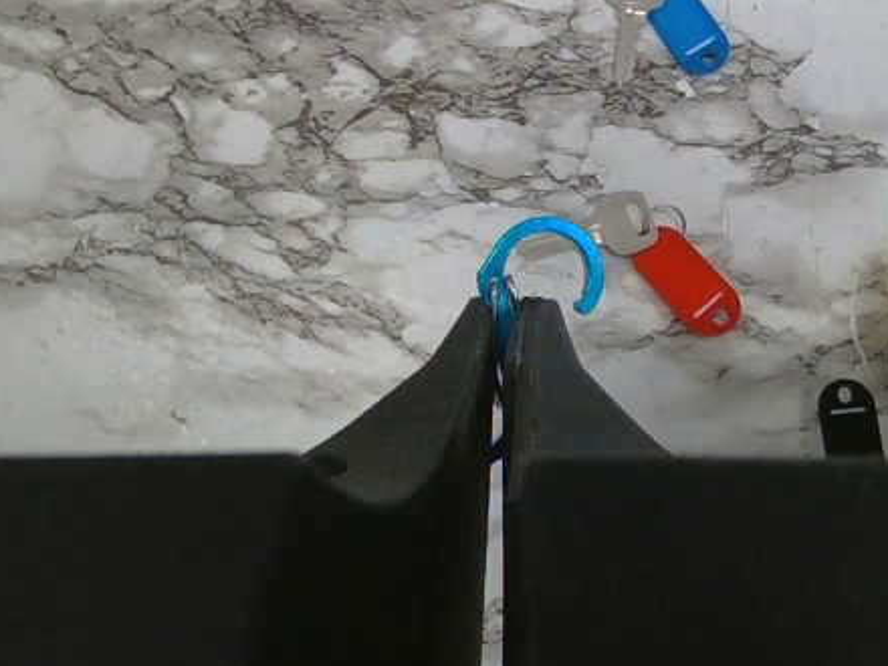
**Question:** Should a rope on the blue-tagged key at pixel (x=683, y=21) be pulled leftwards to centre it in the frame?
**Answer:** yes

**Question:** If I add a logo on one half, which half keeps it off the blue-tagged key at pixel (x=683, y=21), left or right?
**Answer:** left

